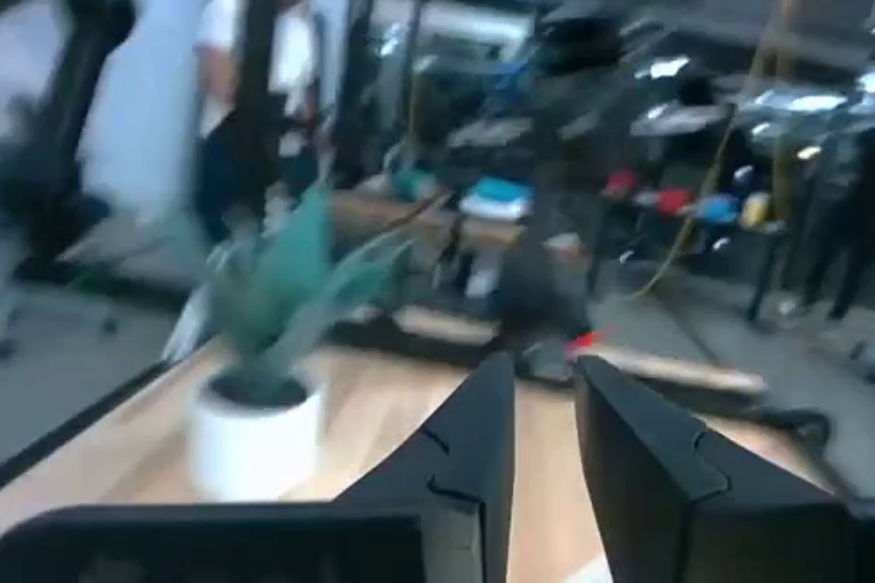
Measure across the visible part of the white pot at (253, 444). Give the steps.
Actual size ≈ 9.8 cm
Opposite edges: (188, 445), (319, 437)
Size in pixels = √((319 - 188)² + (445 - 437)²) = 131 px
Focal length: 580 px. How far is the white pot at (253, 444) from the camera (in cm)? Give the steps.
Depth = focal length · actual size / size in pixels = 580 · 9.8 / 131 = 43.4 cm
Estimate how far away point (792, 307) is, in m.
4.353
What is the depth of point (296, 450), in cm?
45.7
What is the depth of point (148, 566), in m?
0.035
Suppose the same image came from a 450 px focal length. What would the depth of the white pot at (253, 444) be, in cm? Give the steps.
Depth = focal length · actual size / size in pixels = 450 · 9.8 / 131 = 33.7 cm
